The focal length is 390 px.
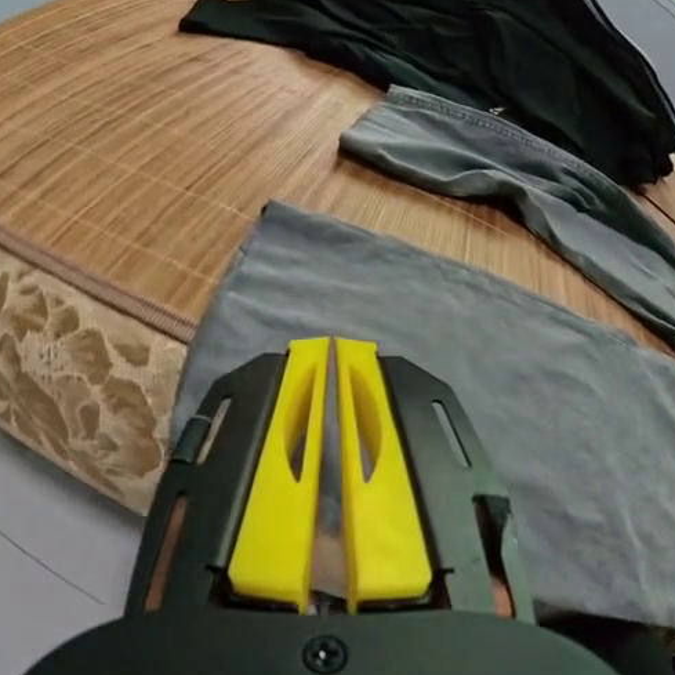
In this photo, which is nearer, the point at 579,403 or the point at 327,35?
the point at 579,403

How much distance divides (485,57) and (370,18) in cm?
26.8

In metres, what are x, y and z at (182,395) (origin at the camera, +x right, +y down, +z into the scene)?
(-0.109, 0.041, 0.261)

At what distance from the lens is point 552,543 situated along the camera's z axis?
0.278m

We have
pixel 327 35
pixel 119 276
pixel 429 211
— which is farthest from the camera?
pixel 327 35

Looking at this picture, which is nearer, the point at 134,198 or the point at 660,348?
the point at 134,198

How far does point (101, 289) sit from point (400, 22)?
84.5 cm

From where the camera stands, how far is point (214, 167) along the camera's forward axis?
0.393 metres

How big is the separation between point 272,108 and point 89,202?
0.975 feet

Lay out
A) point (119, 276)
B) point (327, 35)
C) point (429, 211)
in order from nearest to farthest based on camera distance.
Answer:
point (119, 276) → point (429, 211) → point (327, 35)

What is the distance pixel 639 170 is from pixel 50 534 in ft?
5.734

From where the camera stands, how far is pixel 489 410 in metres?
0.322

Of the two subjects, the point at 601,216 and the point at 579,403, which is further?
the point at 601,216

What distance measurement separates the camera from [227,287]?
307 millimetres

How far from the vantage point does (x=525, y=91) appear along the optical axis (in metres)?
0.641

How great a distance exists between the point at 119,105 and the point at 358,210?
0.348 meters

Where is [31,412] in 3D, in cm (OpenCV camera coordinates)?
(-30.2, 7.2, 30.8)

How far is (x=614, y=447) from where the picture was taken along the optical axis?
1.137 feet

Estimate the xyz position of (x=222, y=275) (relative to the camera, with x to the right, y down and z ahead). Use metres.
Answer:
(-0.096, -0.053, 0.318)

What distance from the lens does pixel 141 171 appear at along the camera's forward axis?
1.178 ft

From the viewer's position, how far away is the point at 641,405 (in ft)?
1.296

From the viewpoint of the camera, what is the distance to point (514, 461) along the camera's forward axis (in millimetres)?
304

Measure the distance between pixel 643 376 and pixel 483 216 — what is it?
30.6 cm
